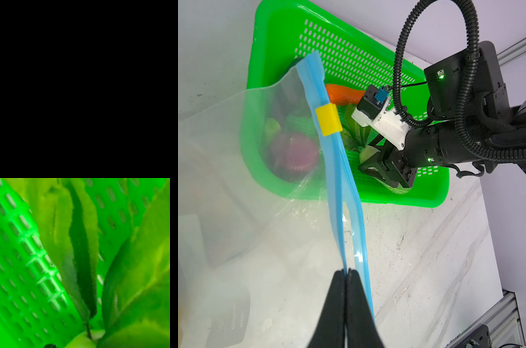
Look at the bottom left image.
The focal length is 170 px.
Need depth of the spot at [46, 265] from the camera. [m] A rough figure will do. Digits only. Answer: 0.10
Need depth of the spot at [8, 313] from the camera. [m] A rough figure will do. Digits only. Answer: 0.11
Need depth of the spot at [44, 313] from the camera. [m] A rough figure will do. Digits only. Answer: 0.11
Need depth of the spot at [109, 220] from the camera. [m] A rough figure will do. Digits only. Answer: 0.09
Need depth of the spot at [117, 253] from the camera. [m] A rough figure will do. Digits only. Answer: 0.09
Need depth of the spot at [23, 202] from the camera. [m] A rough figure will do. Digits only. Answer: 0.09
